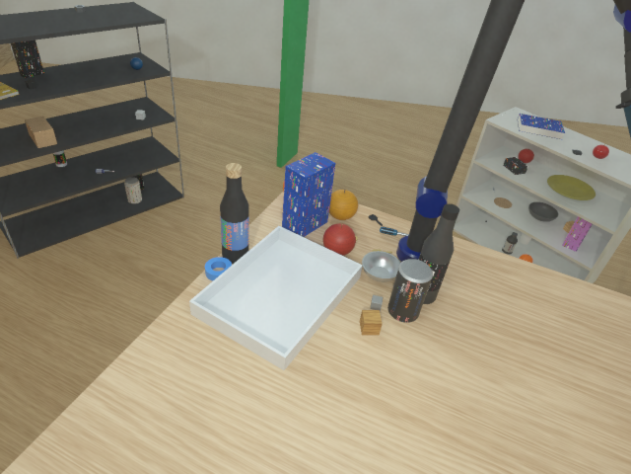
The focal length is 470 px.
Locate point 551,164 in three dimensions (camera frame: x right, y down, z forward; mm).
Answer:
(1247, -383, 2483)

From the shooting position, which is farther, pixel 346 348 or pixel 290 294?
pixel 290 294

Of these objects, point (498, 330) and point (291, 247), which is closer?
point (498, 330)

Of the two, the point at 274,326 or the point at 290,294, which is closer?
the point at 274,326

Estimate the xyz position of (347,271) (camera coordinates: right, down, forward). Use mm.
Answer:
(71, 76, 1048)

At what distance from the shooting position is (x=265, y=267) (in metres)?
1.040

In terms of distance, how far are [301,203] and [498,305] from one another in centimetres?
48.6

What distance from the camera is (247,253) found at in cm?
101.7

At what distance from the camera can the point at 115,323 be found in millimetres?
2025

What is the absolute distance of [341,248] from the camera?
3.459 ft

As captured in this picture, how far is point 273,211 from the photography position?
3.953 feet

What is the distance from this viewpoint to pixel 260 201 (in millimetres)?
2808

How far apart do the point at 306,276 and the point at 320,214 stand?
18.4 cm

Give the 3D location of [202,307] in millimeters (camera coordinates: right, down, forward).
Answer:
(-213, 133, 888)

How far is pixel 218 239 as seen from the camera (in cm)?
251.0

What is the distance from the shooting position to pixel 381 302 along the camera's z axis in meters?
0.964

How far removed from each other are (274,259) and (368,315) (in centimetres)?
26.5

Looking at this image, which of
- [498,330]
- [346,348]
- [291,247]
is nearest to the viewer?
[346,348]

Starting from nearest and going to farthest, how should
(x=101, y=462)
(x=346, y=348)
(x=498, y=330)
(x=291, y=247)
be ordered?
(x=101, y=462) → (x=346, y=348) → (x=498, y=330) → (x=291, y=247)

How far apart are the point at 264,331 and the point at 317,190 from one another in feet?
1.161

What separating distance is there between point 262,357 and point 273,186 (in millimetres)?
2166

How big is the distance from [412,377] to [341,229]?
36.0 cm

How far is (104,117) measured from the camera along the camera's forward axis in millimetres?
2393
